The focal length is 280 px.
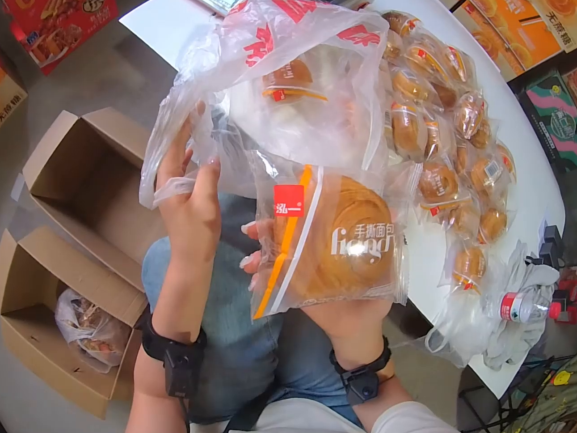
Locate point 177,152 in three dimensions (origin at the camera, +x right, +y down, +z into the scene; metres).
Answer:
(-0.097, -0.056, 0.222)

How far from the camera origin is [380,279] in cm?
17.3

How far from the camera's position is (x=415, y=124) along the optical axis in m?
0.423

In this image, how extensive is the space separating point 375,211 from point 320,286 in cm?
5.6

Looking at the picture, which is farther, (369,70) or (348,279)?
(369,70)

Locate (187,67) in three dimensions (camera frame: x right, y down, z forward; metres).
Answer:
(-0.165, -0.242, 0.380)

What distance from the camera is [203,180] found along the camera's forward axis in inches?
8.40

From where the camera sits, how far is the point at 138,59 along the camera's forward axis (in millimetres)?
785

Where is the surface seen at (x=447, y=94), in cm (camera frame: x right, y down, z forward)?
(34.3, -25.5, 47.6)

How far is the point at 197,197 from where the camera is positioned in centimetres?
20.9

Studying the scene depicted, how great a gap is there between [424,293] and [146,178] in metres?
0.495

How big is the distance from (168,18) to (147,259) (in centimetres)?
46.4

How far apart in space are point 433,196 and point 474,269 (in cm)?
17.6

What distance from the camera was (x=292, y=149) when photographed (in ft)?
1.281

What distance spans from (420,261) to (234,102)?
0.429 m

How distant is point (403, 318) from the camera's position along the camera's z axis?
0.928 m

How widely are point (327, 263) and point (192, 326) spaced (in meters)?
0.172

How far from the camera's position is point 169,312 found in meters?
0.236

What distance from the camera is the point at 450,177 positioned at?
1.371 feet
